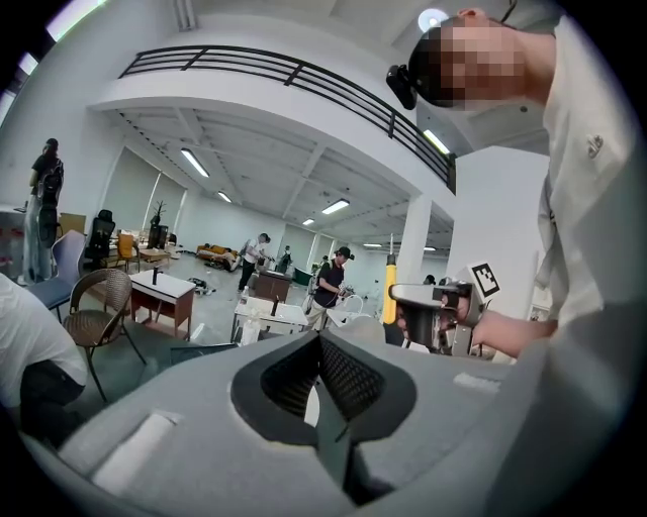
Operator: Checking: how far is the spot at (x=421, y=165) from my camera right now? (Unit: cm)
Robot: That's 177.8 cm.
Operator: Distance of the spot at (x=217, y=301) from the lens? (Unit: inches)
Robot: 109.0 in.
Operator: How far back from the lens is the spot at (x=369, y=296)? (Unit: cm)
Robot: It's about 487.1 cm away.
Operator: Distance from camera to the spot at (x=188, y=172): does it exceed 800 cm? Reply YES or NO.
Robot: NO
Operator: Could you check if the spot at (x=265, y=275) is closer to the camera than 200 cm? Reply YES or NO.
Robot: NO
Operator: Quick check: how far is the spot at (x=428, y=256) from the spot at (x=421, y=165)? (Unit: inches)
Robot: Approximately 142.2 in.
